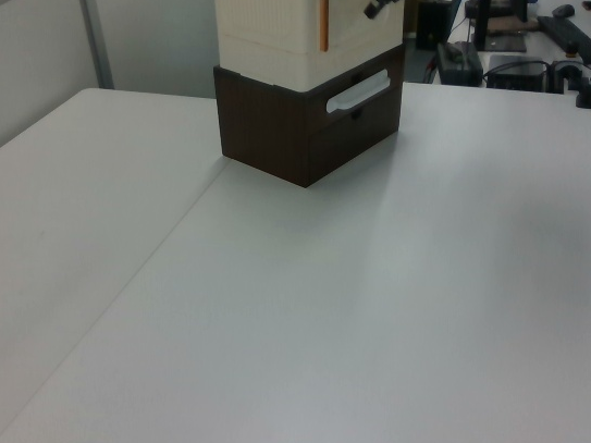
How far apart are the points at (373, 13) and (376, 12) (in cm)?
0.5
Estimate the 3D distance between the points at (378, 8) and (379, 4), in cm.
0.6
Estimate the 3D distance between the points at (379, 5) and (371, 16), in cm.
2.5
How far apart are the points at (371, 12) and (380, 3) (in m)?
0.023
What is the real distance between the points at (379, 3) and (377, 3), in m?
0.006
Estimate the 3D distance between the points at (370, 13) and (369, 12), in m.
0.004
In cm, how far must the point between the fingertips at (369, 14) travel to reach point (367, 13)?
0.8
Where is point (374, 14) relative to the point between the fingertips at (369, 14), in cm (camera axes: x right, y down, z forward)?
0.9, 0.2, -0.7
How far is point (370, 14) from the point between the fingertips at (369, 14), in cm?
1.2
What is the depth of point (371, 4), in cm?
125.2
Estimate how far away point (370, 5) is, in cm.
125.4
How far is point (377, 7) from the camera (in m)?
1.253
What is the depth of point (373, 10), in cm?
125.9
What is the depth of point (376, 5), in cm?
124.9
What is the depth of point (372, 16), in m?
1.269
